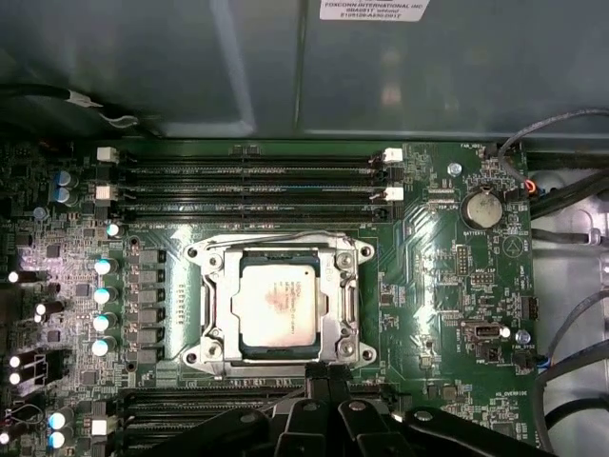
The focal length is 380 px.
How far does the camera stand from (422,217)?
0.211 metres

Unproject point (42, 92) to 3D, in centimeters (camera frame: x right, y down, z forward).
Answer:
(-10.7, -5.8, 15.2)

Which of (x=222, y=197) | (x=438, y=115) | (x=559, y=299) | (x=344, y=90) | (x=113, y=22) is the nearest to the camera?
(x=113, y=22)

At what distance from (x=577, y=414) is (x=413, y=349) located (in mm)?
110

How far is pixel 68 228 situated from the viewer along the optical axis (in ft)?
0.663

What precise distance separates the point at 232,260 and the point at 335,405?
0.101m

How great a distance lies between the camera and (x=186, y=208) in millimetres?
205

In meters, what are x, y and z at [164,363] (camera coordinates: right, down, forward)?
(-0.075, 0.069, 0.199)

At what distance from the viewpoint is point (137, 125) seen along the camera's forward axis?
0.643ft

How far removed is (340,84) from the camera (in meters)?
0.151

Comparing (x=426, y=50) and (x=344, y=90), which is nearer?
(x=426, y=50)

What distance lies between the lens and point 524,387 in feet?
0.677

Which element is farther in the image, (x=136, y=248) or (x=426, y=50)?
(x=136, y=248)

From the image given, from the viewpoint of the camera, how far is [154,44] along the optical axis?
129 millimetres

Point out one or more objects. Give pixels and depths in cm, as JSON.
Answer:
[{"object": "cpu cover", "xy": [214, 306], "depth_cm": 19.7}, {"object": "motherboard", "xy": [448, 287], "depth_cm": 20.9}]

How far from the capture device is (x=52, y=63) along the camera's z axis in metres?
0.140

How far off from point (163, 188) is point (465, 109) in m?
0.159

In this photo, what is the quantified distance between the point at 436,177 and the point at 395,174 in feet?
0.111
